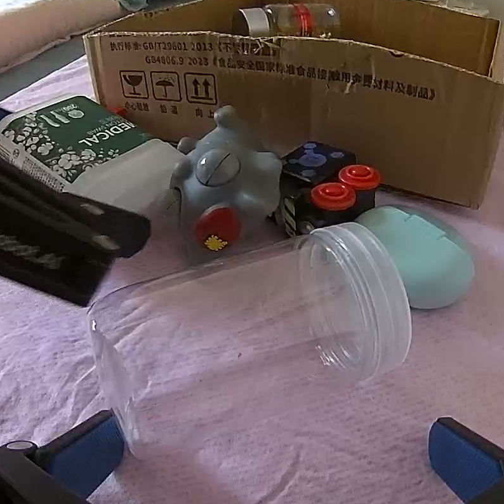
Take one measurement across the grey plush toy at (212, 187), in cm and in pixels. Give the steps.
Actual span ≈ 4.3 cm
Edge pixels: (180, 214), (263, 146)
Span in the image = sqrt((263 - 180)^2 + (214 - 146)^2) = 107 px
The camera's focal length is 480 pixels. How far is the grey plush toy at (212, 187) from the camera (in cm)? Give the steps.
Depth = focal length * actual span / span in the image = 480 * 4.3 / 107 = 19.3 cm
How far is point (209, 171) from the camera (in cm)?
17.8
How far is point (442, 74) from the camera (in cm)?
18.8
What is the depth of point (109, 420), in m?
0.129
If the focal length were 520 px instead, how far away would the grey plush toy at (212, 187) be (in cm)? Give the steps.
Depth = focal length * actual span / span in the image = 520 * 4.3 / 107 = 20.9 cm
